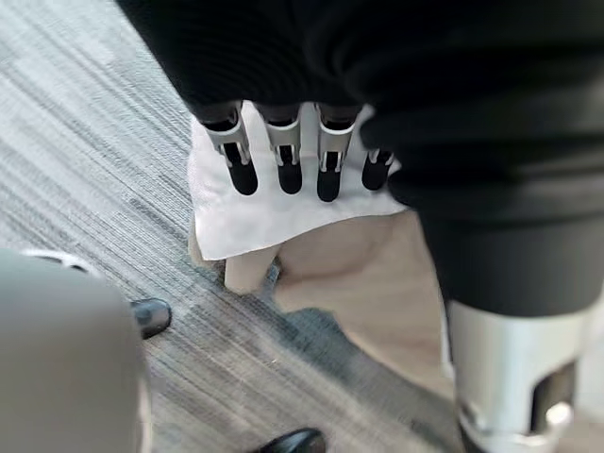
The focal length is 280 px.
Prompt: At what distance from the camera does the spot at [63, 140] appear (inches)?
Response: 19.3 in.

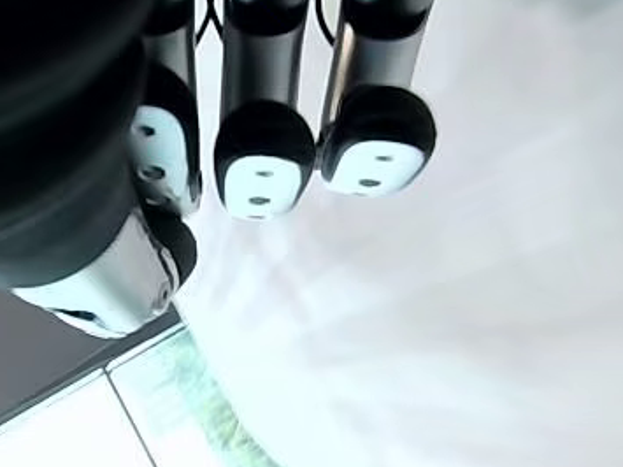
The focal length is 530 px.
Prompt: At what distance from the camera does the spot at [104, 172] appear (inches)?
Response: 2.6 in.

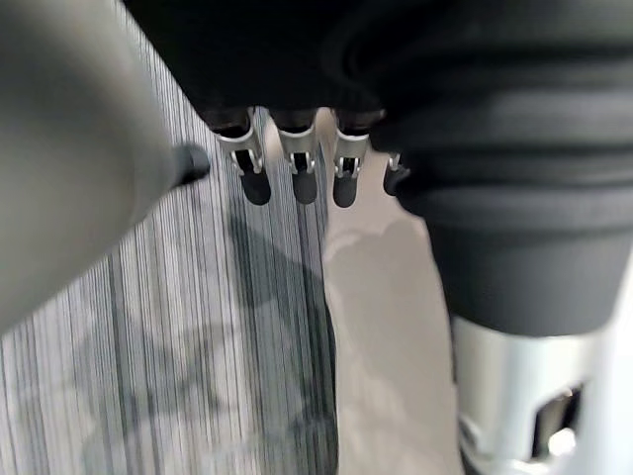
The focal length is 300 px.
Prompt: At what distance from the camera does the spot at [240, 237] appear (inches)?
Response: 22.7 in.

